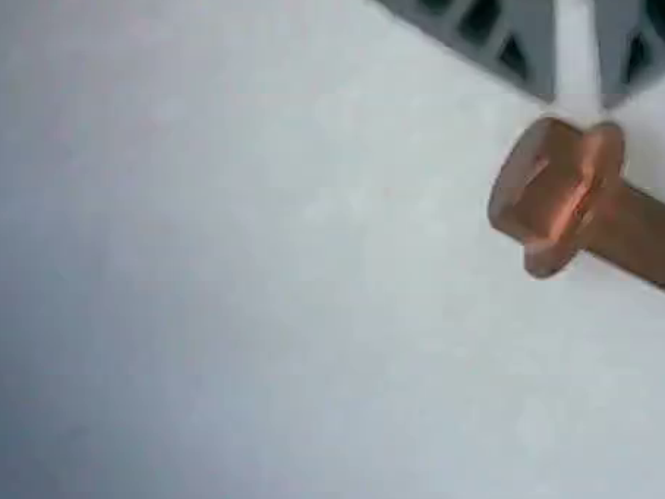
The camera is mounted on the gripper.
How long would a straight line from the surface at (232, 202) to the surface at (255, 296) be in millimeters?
Around 28 mm.
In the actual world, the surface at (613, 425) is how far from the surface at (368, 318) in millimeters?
Around 67 mm.
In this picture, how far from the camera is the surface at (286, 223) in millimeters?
Around 183 mm.
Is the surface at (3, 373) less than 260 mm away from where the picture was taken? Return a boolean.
True
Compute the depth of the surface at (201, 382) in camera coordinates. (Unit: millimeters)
Around 168 mm.
